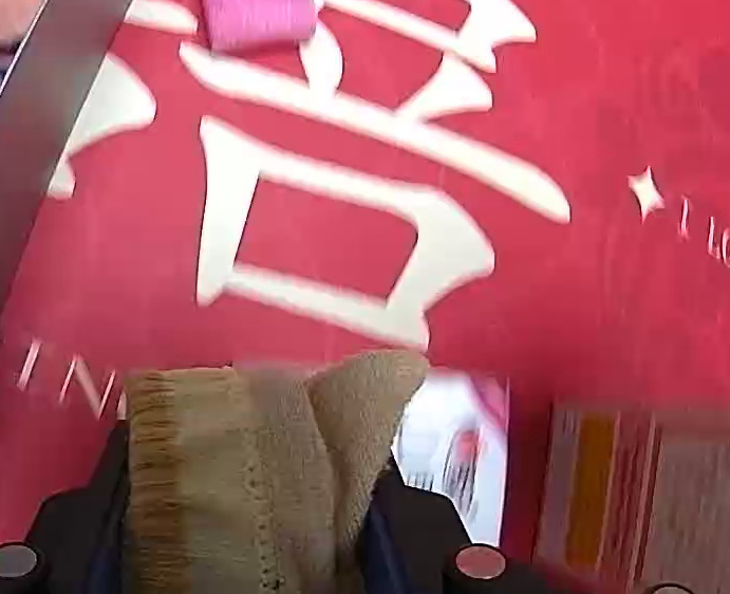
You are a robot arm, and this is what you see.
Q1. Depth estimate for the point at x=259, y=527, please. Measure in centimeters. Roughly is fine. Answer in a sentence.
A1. The camera sees the point at x=259, y=527 at a depth of 9 cm.

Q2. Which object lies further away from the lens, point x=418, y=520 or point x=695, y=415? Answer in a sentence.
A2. Comparing how far point x=418, y=520 and point x=695, y=415 are from the camera, the farther is point x=695, y=415.

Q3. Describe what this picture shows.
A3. A black gripper holds a folded tan cloth item above a red surface printed with large white characters, with a pink object near the top edge.

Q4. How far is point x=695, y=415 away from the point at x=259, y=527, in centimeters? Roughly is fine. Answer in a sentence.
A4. Point x=695, y=415 and the point at x=259, y=527 sit about 18 cm from each other.

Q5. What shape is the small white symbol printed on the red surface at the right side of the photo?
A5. A four-pointed star

